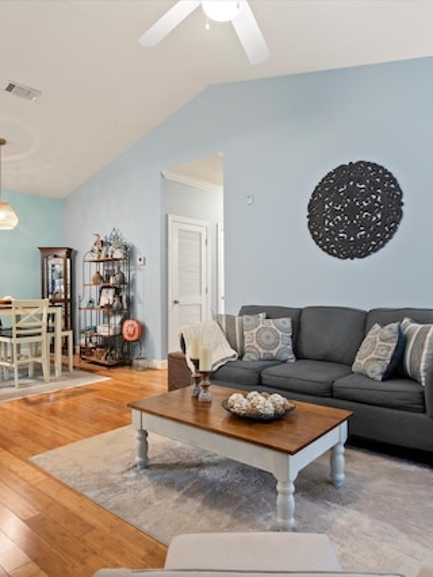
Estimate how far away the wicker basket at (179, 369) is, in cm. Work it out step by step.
Edge pixels: (178, 351), (180, 389)
Physical size ≈ 33.0 cm
Apparent size = sqrt((180 - 178)^2 + (389 - 351)^2) = 38 px
Focal length ≈ 420 px
Distance = focal length * physical size / apparent size = 420 * 33.0 / 38 = 364.7 cm
